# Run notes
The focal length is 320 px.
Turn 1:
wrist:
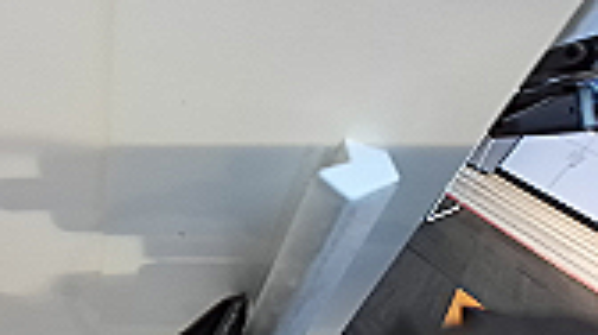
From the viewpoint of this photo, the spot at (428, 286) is 1.7 meters away.
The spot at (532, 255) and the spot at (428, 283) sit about 1.2 meters from each other.
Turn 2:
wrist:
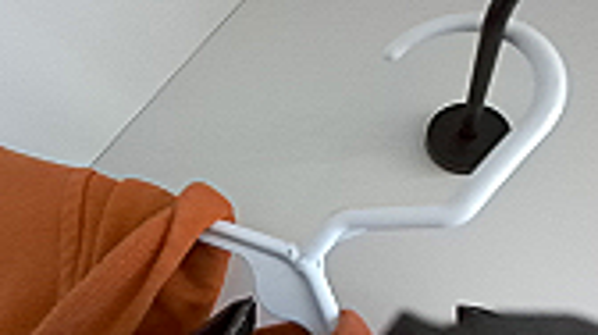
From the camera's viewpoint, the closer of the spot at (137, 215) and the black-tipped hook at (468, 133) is the spot at (137, 215).
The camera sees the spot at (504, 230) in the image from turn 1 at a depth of 2.5 meters.
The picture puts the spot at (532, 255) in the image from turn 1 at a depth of 2.3 meters.
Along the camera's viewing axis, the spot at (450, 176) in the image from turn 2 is 0.2 meters out.
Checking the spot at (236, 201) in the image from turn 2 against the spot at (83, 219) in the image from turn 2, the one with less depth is the spot at (83, 219) in the image from turn 2.
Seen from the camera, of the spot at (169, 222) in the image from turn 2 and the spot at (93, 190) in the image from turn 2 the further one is the spot at (93, 190) in the image from turn 2.
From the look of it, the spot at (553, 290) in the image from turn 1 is 2.0 meters from the camera.
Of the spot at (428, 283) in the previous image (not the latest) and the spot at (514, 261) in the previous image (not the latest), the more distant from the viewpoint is the spot at (514, 261) in the previous image (not the latest).
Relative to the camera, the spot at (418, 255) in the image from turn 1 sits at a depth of 1.9 meters.
